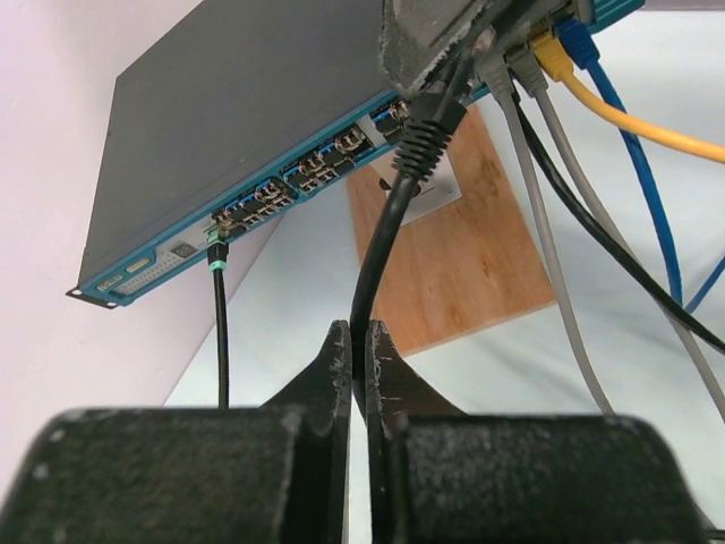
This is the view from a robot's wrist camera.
- which farther the plug at (428,119) vs the brown wooden board at (459,255): The brown wooden board.
- which farther the surface at (377,96) vs the surface at (434,456): The surface at (377,96).
- which farther the surface at (354,201) vs the surface at (390,71): The surface at (354,201).
- which farther the surface at (303,134) vs the surface at (428,402): The surface at (303,134).
- distance from camera to the surface at (264,132): 30.6 centimetres.
- spatial distance the brown wooden board at (459,255) to the plug at (428,119): 44.3 centimetres.
